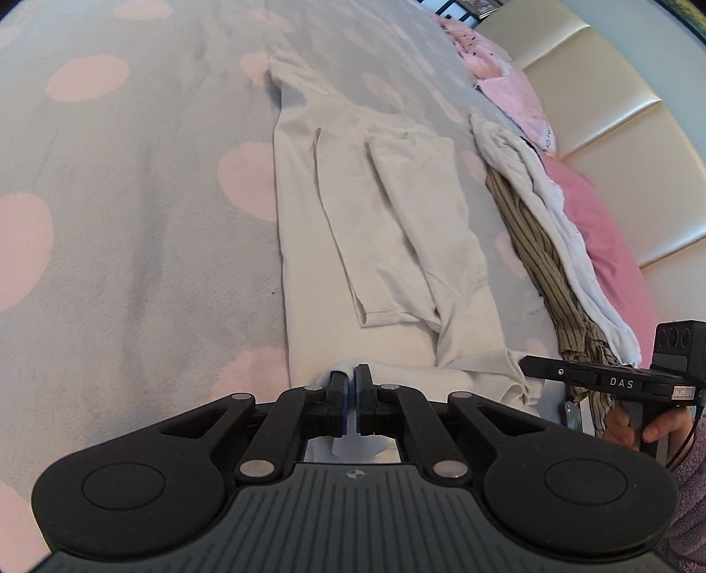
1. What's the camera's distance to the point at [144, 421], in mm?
125 mm
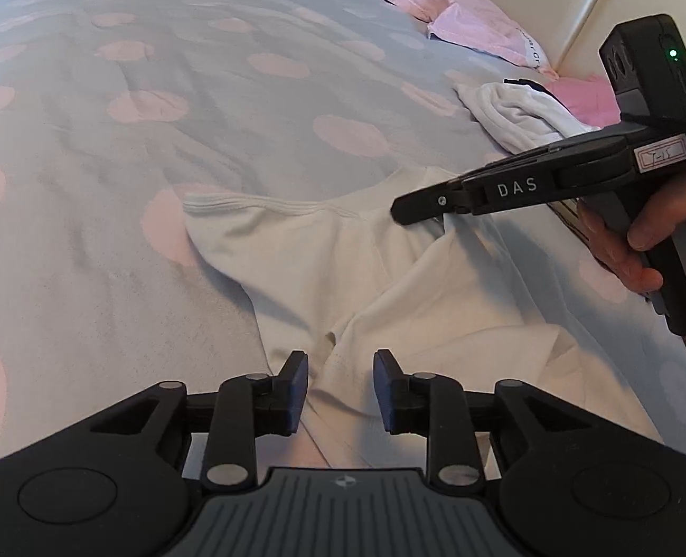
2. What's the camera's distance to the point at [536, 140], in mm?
399 mm
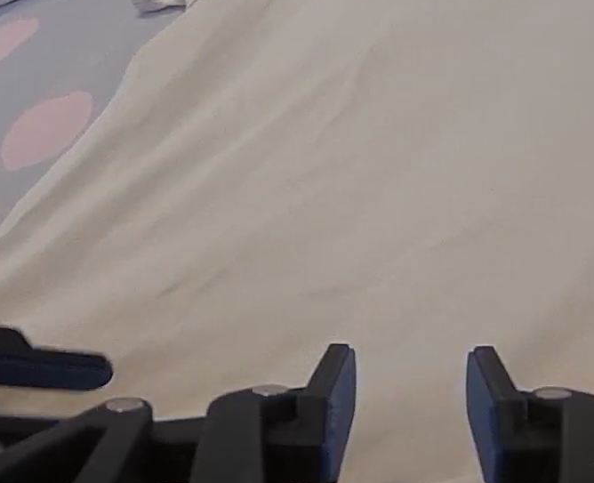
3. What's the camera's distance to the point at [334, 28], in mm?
381 mm
